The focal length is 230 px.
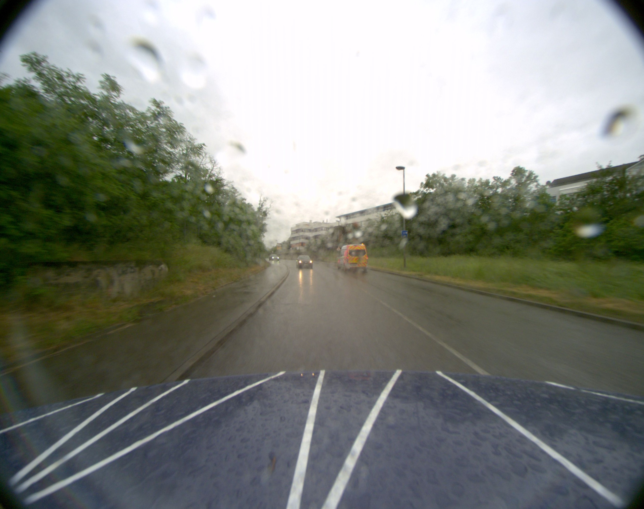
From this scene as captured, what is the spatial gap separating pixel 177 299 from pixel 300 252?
203 ft

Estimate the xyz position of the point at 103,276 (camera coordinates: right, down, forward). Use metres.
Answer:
(-5.53, 0.50, 5.70)

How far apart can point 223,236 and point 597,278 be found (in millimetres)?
18917

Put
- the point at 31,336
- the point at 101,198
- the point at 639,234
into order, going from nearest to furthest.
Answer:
1. the point at 31,336
2. the point at 101,198
3. the point at 639,234

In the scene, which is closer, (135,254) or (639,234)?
(135,254)

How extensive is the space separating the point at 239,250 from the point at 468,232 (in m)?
21.5

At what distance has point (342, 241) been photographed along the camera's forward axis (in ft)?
173

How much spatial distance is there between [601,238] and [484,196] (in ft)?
57.7

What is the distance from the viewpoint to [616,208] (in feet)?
59.0

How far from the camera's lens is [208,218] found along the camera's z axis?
59.0 ft

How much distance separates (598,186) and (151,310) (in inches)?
1267

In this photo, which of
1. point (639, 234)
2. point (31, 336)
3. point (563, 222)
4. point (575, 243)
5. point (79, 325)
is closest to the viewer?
point (31, 336)

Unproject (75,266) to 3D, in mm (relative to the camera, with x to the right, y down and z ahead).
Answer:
(-5673, 205, 5175)

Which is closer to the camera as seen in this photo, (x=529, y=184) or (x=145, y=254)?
(x=145, y=254)

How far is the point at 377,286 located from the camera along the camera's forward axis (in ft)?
36.1

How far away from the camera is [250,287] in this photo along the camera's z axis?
35.9ft

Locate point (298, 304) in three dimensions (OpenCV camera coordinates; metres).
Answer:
(-0.83, 1.61, 7.69)

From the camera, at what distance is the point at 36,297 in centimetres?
428

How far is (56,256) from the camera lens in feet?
16.6

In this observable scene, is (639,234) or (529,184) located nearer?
(639,234)

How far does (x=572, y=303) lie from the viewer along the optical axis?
5.74m

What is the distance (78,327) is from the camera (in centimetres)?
428

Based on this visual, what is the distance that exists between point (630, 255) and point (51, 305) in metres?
26.8
